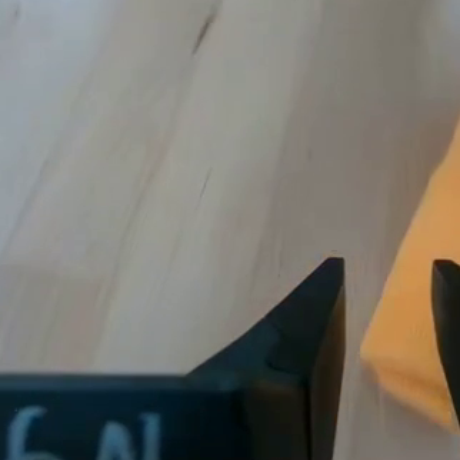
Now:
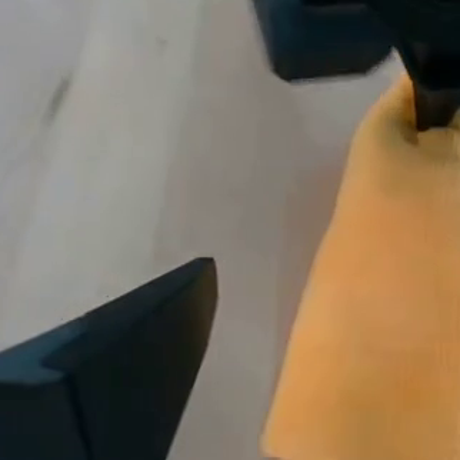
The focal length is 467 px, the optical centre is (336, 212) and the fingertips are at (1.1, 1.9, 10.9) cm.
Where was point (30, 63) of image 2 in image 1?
[182, 4]
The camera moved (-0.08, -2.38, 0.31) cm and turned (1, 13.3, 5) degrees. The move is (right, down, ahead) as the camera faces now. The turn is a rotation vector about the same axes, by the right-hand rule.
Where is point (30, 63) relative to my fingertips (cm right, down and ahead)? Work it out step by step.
Match in image 1: (182, 4)
Lens distortion: small
Without the rotation = (182, 4) rotated by (-1, -13.3, -5) degrees = (31, 10)
Shift in y = 10 - 63 = -53 px
Pixels from centre = 10 - 212 = -202 px
Depth = (focal length * move down - pixels from centre * move ahead) / shift = (467 * (-2.38) - (-202) * 0.31) / (-53) = (-1111.46 - (-62.62)) / (-53) = -1048.84 / (-53) = 19.8 cm
Right of the camera: about -13.2 cm
Down from the camera: about -6.4 cm
Offset = (right, down, depth) - fingertips = (-13.2, -6.4, 19.8) - (1.1, 1.9, 10.9) = (-14.3, -8.3, 8.9) cm
Is that point where the fingertips would close? no
